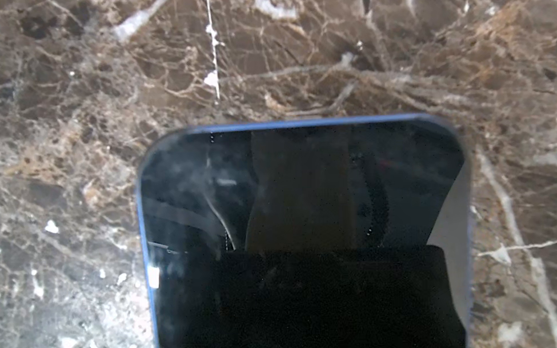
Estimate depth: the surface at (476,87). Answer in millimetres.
About 128 mm

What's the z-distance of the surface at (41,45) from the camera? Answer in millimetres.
About 151 mm

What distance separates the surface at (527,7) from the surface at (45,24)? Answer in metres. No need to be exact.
About 0.17 m

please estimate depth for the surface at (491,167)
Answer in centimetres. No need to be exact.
About 13 cm

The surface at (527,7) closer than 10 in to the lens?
Yes

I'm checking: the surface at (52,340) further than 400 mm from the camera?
No

